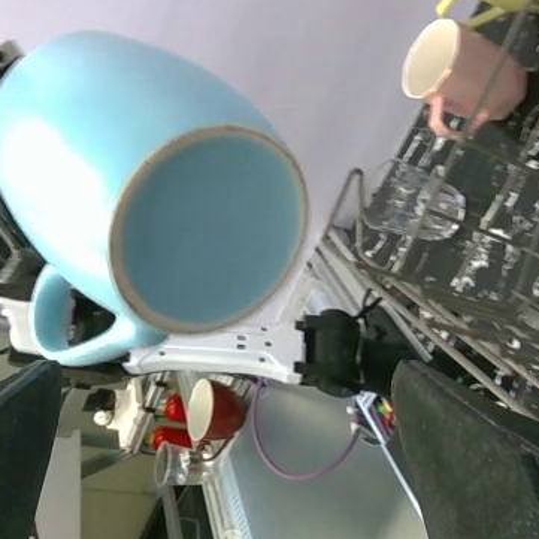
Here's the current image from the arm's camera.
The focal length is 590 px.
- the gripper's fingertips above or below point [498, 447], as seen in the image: Above.
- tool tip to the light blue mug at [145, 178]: 5.2 cm.
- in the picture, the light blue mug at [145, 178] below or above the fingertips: Above.
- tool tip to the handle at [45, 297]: 9.3 cm.
